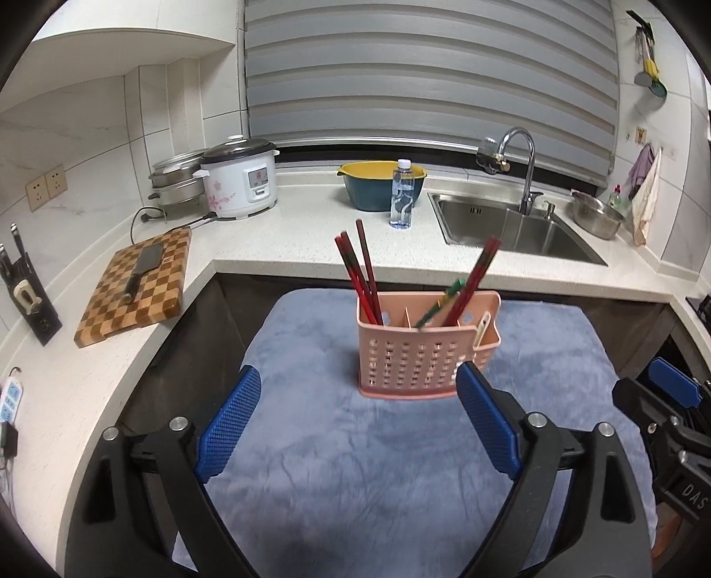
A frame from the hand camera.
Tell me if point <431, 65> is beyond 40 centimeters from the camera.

yes

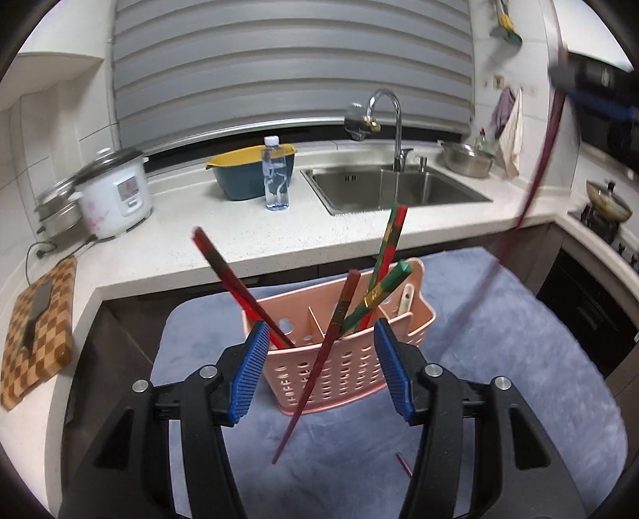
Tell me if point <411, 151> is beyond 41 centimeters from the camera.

yes

